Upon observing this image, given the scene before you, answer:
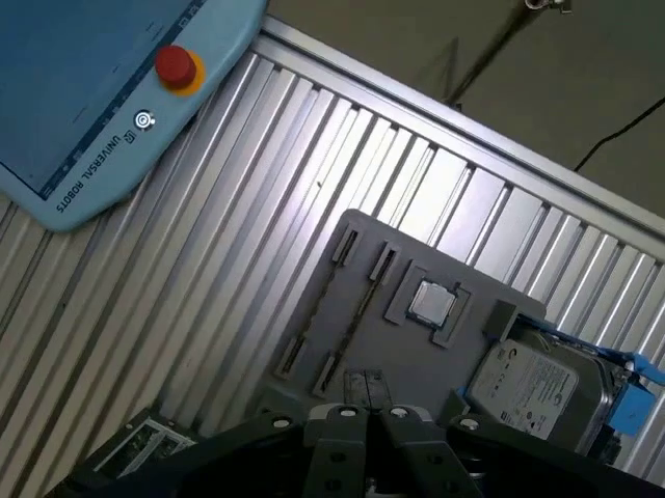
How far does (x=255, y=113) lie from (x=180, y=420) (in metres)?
0.290

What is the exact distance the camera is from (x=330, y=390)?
1.189ft

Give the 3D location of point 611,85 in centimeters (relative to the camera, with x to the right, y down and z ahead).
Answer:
(66.9, -40.4, 97.6)

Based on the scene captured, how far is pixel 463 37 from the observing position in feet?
2.994

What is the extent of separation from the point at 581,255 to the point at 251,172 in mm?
311

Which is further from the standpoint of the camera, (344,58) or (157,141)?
(344,58)

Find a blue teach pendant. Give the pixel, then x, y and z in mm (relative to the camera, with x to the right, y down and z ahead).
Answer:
(103, 83), at (-188, -139, 333)

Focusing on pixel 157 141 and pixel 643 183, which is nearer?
pixel 157 141

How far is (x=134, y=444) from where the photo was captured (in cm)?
32.4

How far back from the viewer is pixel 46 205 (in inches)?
13.11

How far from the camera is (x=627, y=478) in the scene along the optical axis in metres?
0.079

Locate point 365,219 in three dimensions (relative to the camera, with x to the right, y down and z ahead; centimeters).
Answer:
(2.8, -3.0, 36.5)

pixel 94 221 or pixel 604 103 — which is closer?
pixel 94 221

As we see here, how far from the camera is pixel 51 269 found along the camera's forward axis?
1.216 ft

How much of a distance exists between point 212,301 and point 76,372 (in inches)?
5.63

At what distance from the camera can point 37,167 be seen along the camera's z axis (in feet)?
1.107

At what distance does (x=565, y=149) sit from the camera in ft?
3.086

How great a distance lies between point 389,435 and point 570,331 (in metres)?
0.342
